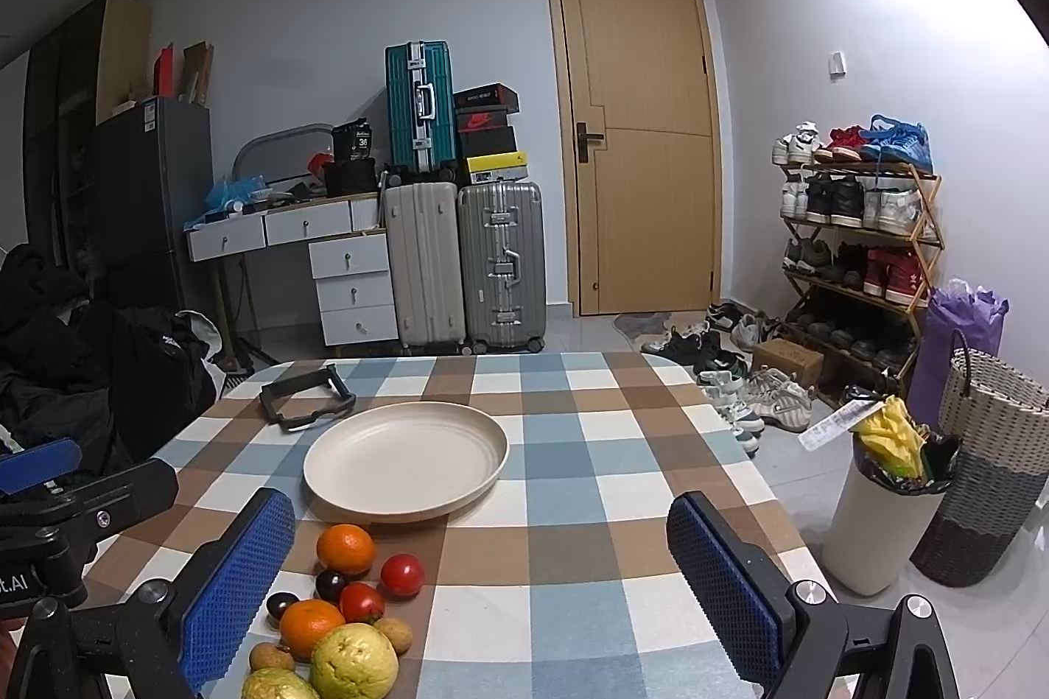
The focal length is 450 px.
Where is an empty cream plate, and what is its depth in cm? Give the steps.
Location: (406, 459)
Edges: (302, 477), (509, 449)
Apparent size = sqrt((509 - 302)**2 + (477 - 449)**2) = 209 px
Physical size ~ 20.7 cm
Distance from the camera = focal length * physical size / apparent size = 450 * 20.7 / 209 = 44.6 cm
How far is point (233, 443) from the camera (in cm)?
51.7
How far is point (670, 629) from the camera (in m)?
0.250
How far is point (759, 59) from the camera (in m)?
1.840
